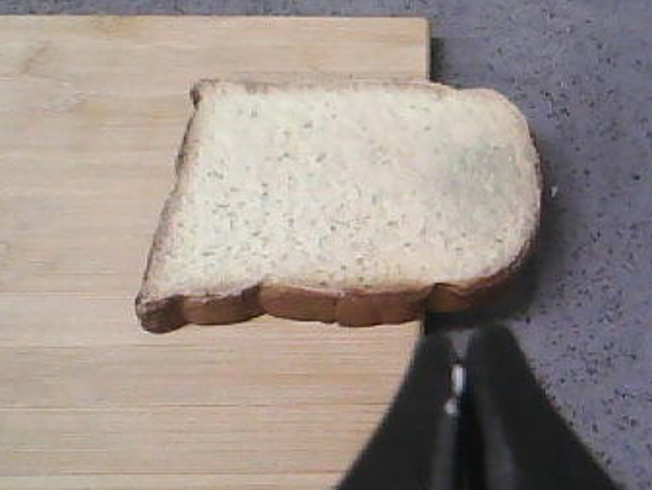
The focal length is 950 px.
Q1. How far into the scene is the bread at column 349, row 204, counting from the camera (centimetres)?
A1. 34.6 centimetres

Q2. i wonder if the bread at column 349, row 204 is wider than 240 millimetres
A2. nope

